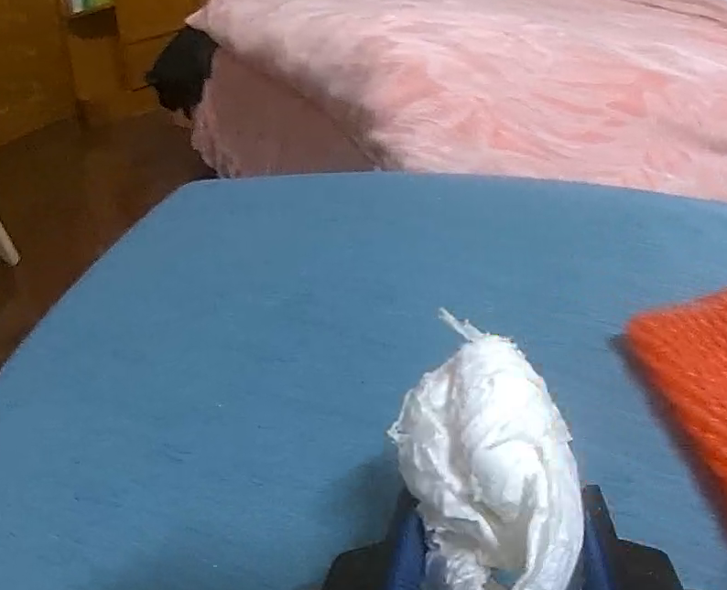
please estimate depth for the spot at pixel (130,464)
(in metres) 0.201m
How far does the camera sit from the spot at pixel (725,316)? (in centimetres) 19.9cm
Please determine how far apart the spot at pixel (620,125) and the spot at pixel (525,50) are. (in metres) 0.129m
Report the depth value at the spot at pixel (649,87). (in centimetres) 52.3cm
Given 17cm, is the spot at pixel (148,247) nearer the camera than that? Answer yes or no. no
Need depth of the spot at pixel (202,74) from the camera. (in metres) 1.417m
